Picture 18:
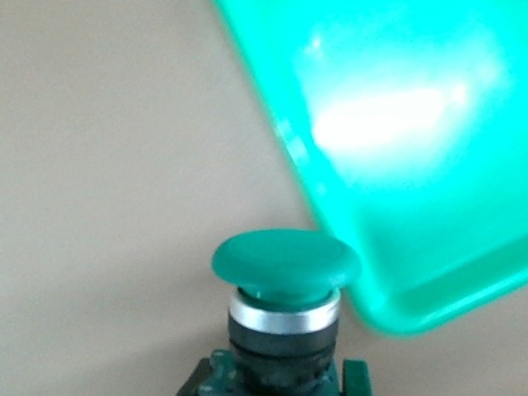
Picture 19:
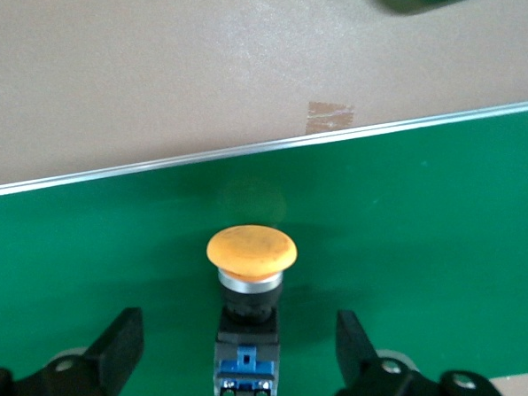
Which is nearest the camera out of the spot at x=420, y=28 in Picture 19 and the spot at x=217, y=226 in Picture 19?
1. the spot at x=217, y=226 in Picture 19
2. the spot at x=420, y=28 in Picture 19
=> 1
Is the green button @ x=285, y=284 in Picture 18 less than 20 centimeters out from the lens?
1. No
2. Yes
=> 2
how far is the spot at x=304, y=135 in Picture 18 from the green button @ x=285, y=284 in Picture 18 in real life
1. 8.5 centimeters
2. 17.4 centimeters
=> 2
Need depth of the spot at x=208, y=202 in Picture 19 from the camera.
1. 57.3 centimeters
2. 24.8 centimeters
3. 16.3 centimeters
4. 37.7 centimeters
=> 3
